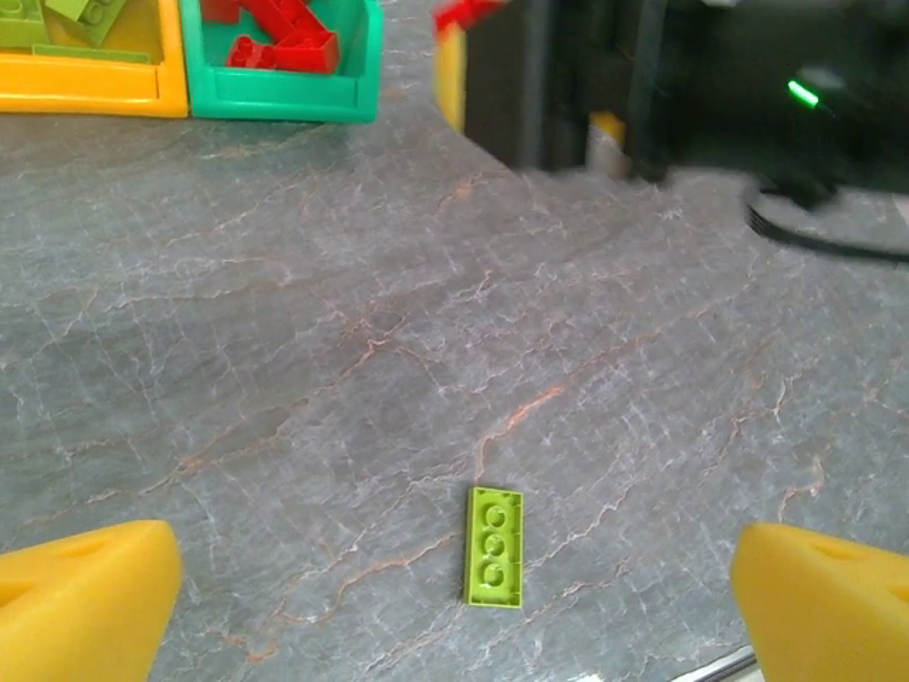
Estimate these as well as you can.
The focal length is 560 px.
Q1. Of the two ends of the x-interval covering the lime green lego located at (493, 571) and the lime green brick located at (23, 29), which, right or left, is set by the lime green lego located at (493, 571)?
A1. right

Q2. Which is horizontally closer to the image's left edge, the lime green lego located at (493, 571) or the lime green brick located at (23, 29)?
A2. the lime green brick

